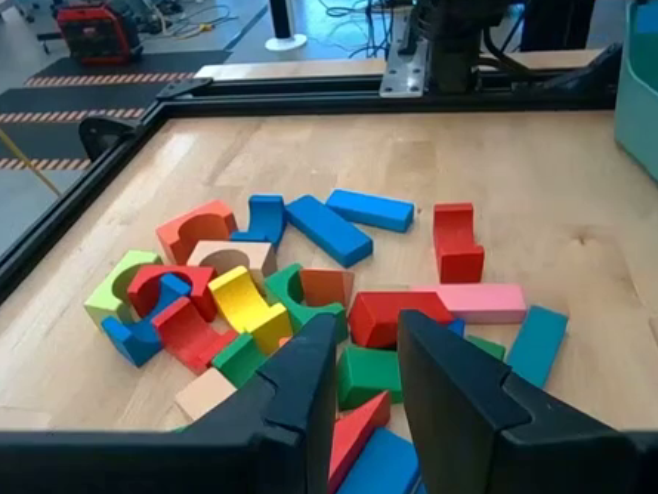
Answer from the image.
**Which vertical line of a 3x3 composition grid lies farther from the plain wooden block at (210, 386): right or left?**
Right

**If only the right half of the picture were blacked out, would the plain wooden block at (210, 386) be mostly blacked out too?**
No

